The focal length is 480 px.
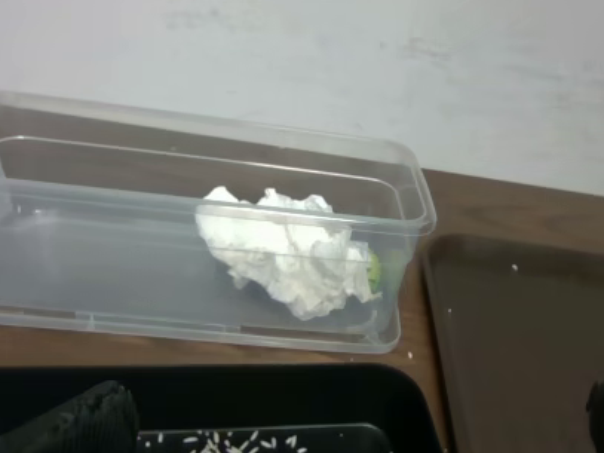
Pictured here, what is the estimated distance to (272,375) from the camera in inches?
10.21

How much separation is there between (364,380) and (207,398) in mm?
85

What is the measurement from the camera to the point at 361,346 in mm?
324

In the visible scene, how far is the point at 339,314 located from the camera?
0.324 metres

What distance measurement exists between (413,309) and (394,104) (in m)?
0.280

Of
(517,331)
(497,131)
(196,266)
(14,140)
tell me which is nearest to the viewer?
(196,266)

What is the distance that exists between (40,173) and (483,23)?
44.9 cm

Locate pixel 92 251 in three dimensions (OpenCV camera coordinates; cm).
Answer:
(-12.3, 1.5, 30.2)

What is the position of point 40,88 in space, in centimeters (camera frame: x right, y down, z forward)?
(-29.3, -15.6, 58.5)

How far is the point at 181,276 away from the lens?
0.309 meters

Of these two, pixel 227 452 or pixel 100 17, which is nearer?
pixel 227 452

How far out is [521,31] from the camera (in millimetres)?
503

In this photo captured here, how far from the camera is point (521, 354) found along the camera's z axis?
335mm

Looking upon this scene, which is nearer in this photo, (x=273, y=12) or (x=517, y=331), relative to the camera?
(x=517, y=331)

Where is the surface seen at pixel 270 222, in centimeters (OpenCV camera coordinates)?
(-1.7, -0.2, 28.0)

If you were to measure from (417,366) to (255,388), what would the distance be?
0.393 ft

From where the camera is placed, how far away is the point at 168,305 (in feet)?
1.057

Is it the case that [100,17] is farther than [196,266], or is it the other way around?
[100,17]

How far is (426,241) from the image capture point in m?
0.448

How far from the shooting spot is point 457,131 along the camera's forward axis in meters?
0.568

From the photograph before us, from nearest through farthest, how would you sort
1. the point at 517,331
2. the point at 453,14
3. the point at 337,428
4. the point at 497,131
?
the point at 337,428 → the point at 517,331 → the point at 453,14 → the point at 497,131

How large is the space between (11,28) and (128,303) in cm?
39.9

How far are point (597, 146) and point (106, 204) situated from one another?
1.832 ft
